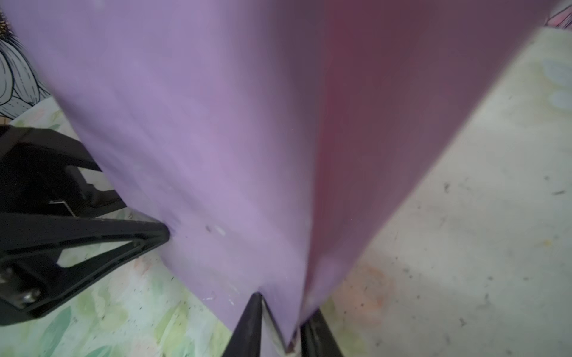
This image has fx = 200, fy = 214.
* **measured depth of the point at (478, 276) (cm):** 15
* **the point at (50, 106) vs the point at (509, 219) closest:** point at (509, 219)
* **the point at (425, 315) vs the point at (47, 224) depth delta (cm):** 6
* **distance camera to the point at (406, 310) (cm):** 15
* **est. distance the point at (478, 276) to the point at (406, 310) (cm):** 6
